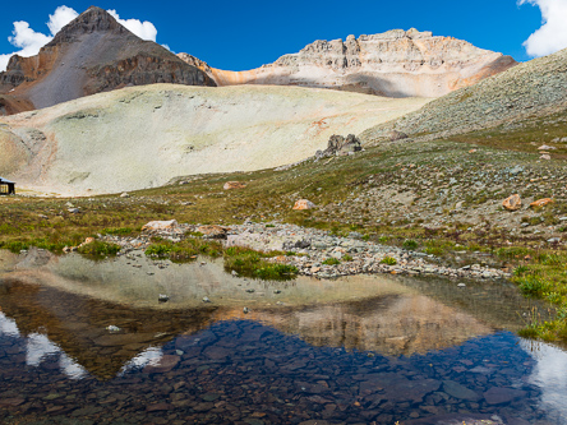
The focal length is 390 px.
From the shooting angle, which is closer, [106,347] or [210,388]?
[210,388]

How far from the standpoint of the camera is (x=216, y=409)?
692 cm

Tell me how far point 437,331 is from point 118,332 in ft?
30.3

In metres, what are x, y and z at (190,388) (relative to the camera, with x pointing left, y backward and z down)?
(1.86, -7.64, 3.55)

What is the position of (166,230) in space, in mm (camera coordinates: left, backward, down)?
(10181, -33907, 1616)

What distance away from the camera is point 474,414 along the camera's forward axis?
23.0 feet

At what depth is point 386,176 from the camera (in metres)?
50.2

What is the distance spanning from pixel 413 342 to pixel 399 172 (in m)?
41.8

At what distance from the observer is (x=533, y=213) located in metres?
32.3

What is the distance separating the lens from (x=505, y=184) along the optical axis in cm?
3880

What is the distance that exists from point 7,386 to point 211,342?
178 inches

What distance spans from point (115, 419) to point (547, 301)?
15141mm

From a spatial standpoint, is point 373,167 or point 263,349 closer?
point 263,349

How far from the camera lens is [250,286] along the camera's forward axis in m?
17.2

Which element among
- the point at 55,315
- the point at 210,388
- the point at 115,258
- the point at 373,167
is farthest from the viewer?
the point at 373,167

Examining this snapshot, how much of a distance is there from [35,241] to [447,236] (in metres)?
30.6

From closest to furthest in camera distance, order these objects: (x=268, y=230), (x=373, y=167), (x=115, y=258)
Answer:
(x=115, y=258)
(x=268, y=230)
(x=373, y=167)

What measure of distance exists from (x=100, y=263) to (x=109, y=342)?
13363 millimetres

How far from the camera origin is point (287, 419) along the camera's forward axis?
22.0 ft

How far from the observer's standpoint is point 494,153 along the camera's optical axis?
49591 mm

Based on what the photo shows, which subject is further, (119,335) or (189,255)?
(189,255)

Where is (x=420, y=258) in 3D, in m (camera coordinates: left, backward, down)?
(-8.02, -23.07, 2.74)

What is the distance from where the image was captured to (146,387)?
24.9ft
